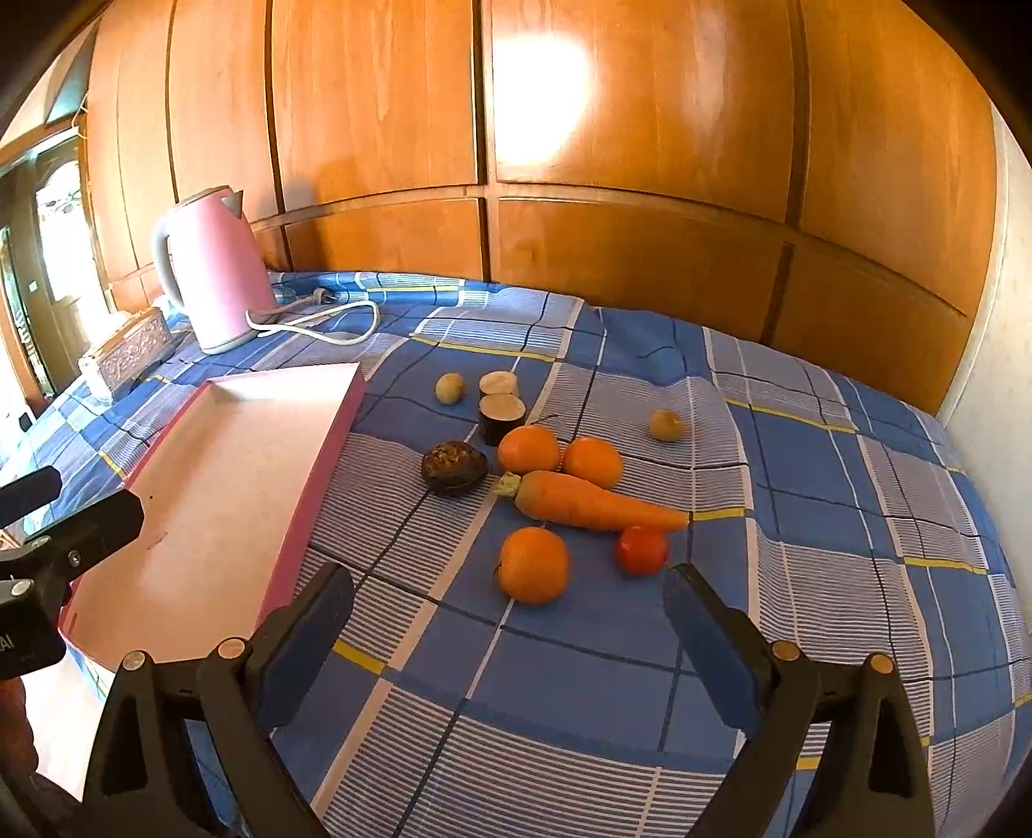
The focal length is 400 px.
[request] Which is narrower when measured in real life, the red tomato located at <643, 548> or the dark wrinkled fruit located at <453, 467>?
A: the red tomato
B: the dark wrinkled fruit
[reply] A
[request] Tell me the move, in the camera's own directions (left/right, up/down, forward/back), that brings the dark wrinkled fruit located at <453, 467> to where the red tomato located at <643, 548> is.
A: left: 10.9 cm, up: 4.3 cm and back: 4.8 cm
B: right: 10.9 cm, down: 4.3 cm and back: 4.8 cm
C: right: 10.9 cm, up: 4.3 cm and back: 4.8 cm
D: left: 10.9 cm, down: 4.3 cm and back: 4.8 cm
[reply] B
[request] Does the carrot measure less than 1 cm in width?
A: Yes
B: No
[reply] B
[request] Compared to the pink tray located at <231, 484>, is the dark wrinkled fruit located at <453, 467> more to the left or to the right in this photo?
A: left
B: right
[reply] B
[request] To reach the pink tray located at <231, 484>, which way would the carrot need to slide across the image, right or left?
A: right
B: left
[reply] B
